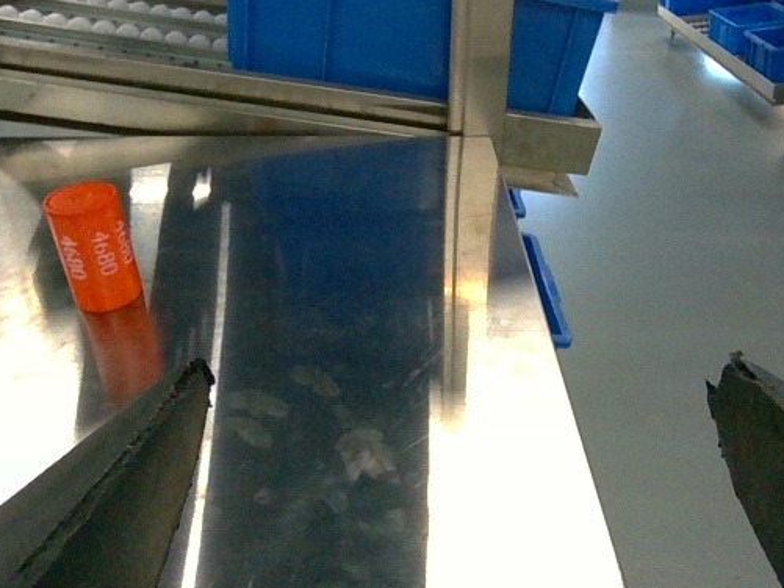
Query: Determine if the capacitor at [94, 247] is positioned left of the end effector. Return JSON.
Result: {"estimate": true}
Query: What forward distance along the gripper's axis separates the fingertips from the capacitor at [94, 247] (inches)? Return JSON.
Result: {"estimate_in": 11}
